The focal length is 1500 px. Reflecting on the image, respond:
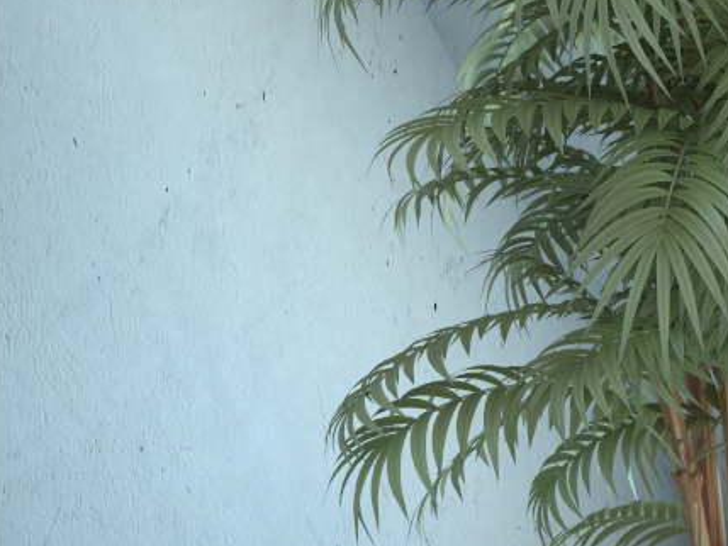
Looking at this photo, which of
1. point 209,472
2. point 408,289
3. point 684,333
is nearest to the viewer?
point 684,333

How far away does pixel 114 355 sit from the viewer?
2442 millimetres

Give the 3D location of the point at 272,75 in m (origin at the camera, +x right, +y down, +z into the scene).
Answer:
(-0.17, -0.36, 2.75)

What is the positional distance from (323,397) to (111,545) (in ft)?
1.86

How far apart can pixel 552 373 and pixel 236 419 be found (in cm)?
123

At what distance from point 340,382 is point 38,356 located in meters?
0.73

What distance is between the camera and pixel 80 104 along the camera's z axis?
2397 millimetres

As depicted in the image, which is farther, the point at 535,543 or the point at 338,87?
the point at 535,543

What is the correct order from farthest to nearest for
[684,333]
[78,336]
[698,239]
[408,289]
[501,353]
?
[501,353]
[408,289]
[78,336]
[684,333]
[698,239]

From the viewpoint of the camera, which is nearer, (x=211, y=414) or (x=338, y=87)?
(x=211, y=414)

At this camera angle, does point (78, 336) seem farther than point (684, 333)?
Yes

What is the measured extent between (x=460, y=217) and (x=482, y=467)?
0.52m

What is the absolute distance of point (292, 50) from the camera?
280 cm

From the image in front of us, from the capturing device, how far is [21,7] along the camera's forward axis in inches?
90.7

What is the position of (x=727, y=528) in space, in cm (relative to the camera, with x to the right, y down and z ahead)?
(87, 62, 383)

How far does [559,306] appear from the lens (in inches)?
67.5

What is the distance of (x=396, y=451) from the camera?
158 cm

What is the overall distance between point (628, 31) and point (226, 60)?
143 cm

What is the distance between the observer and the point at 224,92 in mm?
2655

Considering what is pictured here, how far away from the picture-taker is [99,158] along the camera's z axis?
7.95ft

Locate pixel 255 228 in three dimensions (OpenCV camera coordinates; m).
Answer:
(-0.20, -0.08, 2.71)

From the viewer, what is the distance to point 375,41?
9.80 feet

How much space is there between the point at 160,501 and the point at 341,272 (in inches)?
24.2
